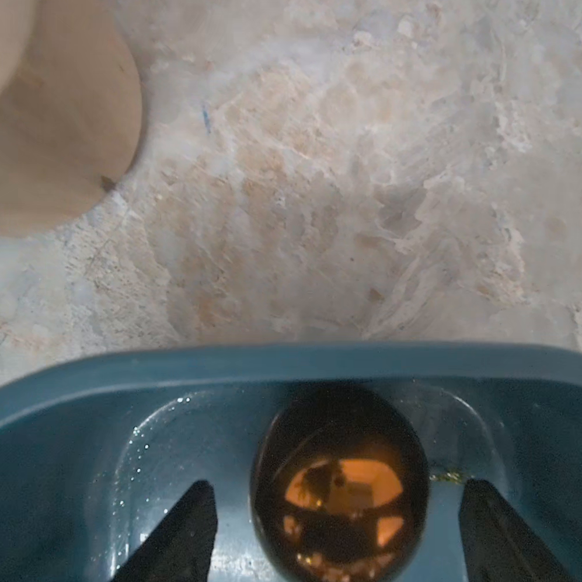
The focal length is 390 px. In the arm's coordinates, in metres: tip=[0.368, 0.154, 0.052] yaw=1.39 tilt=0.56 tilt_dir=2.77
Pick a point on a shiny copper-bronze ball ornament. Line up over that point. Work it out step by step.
Shiny copper-bronze ball ornament: at (340, 470)
Where the gripper would land: (339, 498)
Error right in the picture ≈ 0.000 m
Error up in the picture ≈ 0.008 m
Picture right, in the arm's axes = (cos(yaw), sin(yaw)) = (cos(1.39), sin(1.39)) = (0.180, 0.984)
Picture up, in the arm's axes = (-sin(yaw), cos(yaw)) = (-0.984, 0.180)
Move = error right × picture right + error up × picture up = 0.000 × (0.180, 0.984) + 0.008 × (-0.984, 0.180) = (-0.008, 0.001) m
Goal = tip + move = (0.368, 0.154) + (-0.008, 0.001) = (0.360, 0.155) m
Distance to move = √((-0.008)² + 0.001²) = 0.008 m
Lined up before the move (within 0.02 m)? 0.008 < 0.02, so yes
